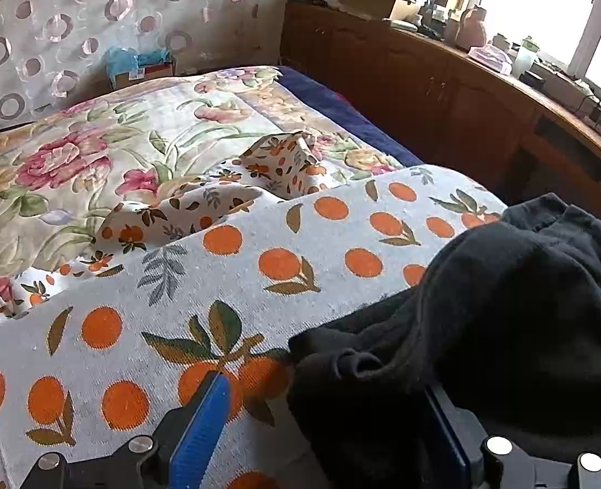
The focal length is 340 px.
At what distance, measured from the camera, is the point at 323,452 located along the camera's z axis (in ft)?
0.331

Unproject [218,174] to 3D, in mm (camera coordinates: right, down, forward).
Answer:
(-159, -138, 639)

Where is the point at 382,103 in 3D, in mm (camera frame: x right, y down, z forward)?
(341, -615, 1355)

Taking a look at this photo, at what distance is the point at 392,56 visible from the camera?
1218mm

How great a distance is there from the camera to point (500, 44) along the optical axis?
3.397 ft

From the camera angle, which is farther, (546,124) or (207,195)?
(546,124)

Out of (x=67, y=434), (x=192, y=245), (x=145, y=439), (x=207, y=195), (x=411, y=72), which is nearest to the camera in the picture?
(x=145, y=439)

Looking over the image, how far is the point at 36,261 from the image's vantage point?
1.476 feet

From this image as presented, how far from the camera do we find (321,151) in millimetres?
751

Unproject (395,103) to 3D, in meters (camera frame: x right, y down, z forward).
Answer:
(0.381, -0.603, 1.308)

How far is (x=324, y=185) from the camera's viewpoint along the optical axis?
0.553 meters

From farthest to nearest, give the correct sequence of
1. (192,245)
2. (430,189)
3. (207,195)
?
(207,195) → (430,189) → (192,245)

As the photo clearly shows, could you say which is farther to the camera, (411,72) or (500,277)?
(411,72)

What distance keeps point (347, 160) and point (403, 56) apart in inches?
30.83

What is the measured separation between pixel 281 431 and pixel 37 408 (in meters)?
0.105

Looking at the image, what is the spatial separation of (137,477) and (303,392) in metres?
0.064

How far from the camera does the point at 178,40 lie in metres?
1.388

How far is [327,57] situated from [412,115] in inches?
22.16

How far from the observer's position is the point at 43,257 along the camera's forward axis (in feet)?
1.499

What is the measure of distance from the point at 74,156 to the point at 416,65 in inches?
46.78

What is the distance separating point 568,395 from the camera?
10.2 centimetres

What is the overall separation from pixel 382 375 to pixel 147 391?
8.9 centimetres
